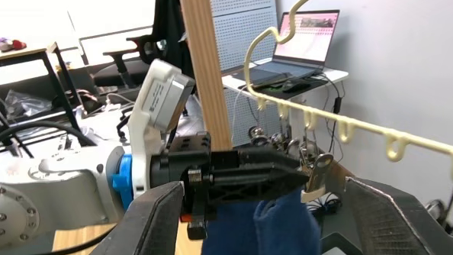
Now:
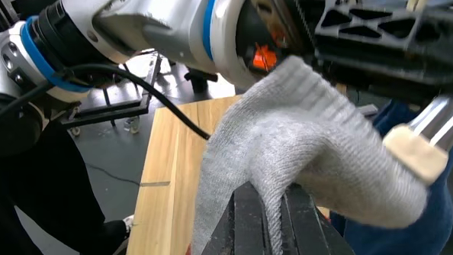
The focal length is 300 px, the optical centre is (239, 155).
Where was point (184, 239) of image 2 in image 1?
out of view
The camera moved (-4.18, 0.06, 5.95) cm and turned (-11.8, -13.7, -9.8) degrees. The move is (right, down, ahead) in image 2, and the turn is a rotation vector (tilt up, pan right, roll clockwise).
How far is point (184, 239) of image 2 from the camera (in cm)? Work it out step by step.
Same point in image 1: out of view, so can't triangulate
Depth by eye ≈ 37.3 cm
